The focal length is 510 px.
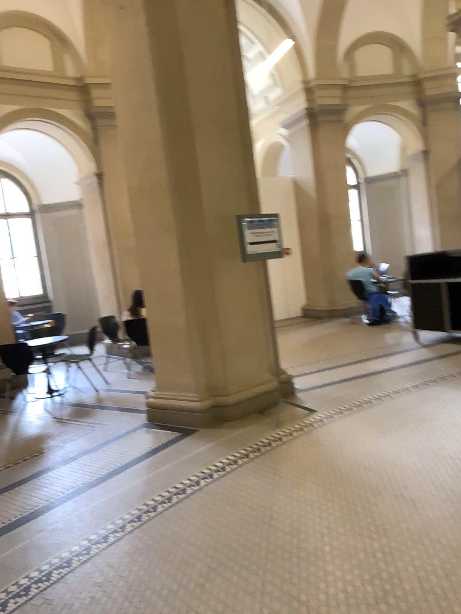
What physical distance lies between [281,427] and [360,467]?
106cm

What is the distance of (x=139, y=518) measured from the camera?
119 inches

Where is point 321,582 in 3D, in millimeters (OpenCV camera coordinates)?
(394, 1213, 2240)

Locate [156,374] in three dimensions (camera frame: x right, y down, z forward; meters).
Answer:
(-0.71, 0.65, 4.83)

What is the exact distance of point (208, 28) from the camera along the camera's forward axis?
181 inches

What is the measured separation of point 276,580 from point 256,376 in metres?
2.70

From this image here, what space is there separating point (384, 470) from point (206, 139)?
10.2 feet

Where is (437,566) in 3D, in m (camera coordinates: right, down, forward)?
(0.91, 1.16, 2.27)

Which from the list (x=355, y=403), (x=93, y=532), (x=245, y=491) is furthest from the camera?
(x=355, y=403)

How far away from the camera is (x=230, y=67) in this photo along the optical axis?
4754mm

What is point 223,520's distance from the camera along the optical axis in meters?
2.87

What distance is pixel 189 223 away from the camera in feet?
15.1

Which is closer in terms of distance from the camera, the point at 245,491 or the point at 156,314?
the point at 245,491

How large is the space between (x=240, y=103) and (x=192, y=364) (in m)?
2.49

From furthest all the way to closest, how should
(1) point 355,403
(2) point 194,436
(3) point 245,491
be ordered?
(1) point 355,403
(2) point 194,436
(3) point 245,491

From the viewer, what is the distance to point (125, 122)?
4688mm

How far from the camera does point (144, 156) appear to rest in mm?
4594

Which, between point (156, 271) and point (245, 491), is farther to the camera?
point (156, 271)

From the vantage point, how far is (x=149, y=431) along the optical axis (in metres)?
4.58

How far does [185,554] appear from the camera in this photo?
2588 millimetres

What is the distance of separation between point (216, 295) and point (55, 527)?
7.63 feet

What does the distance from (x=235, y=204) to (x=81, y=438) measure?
2545 mm

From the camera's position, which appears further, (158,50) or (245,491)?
(158,50)
